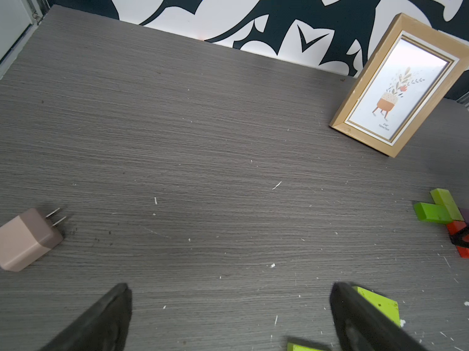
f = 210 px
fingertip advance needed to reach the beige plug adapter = 3.7 inches
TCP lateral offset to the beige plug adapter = 7.9 inches left
